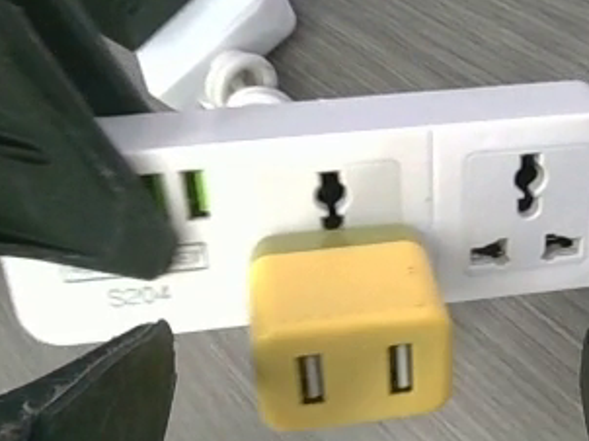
how far and which way, in camera directions (left/right, up/down, forward/back), is the white power strip located at 519,182 from the yellow plug located at 350,313?
Right: 4.0 cm; up: 2.9 cm; forward: 4.1 cm

Is the yellow plug located at 350,313 less broad than 6 cm?
Yep

